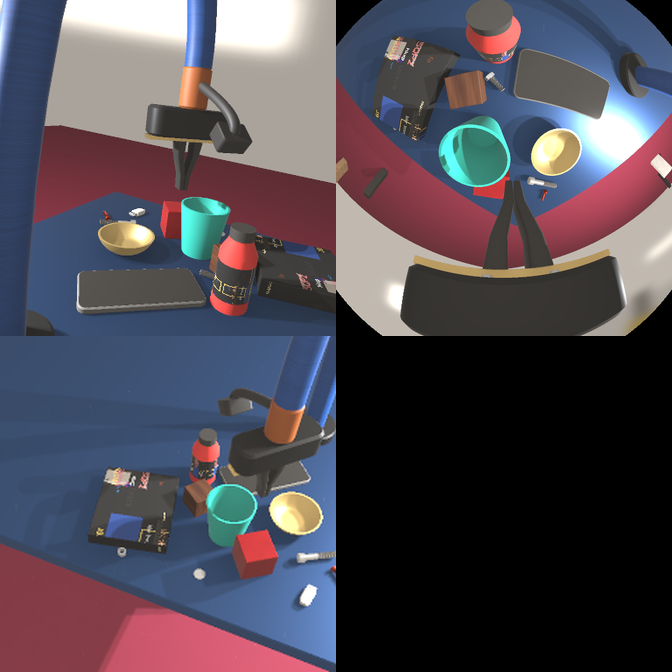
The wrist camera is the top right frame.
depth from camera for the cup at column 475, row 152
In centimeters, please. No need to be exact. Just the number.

19

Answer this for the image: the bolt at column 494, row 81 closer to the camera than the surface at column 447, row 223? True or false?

true

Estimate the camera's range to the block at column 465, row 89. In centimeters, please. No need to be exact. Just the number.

12

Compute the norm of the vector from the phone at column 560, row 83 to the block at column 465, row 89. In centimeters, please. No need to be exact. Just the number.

13

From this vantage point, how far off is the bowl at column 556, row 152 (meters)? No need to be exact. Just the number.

0.21

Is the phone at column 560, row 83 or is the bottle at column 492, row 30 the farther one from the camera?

phone

